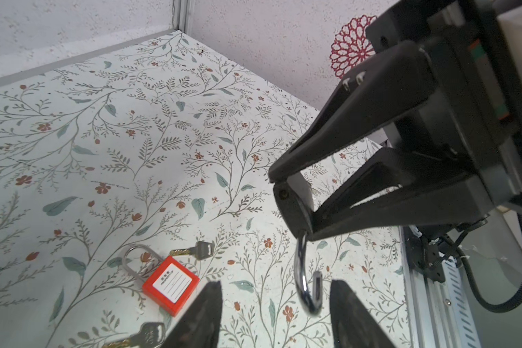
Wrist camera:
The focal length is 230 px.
Prompt: If I crop the image to keep only what lies left of the gripper, will the square plastic padlock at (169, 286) still be in the crop?
Response: Yes

Prompt: If the robot shifts sideways to the camera's right, does it go toward or away from the square plastic padlock?
Response: Away from

